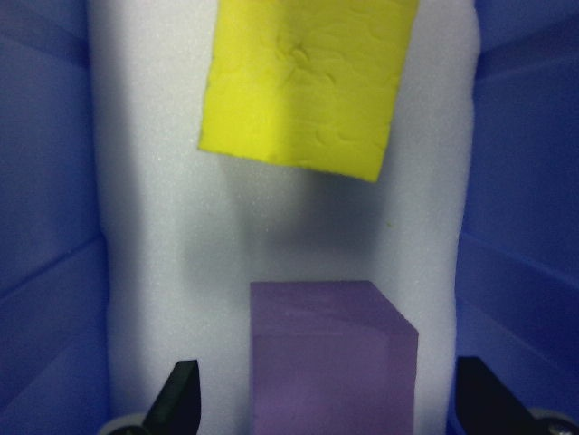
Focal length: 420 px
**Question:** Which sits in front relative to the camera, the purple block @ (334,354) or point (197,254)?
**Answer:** That's the purple block @ (334,354).

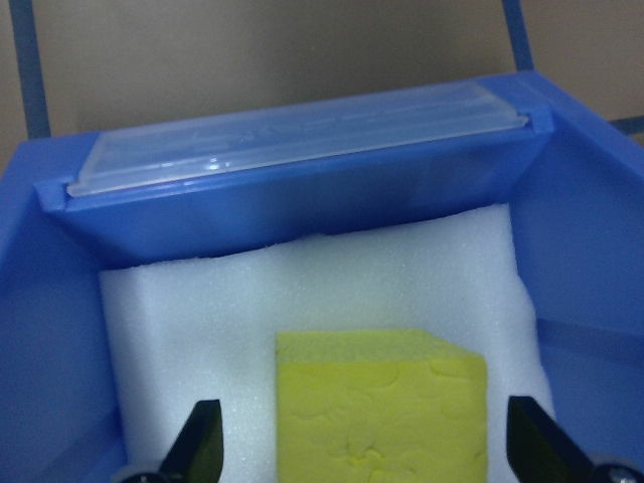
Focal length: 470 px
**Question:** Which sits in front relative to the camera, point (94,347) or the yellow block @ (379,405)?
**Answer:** That's the yellow block @ (379,405).

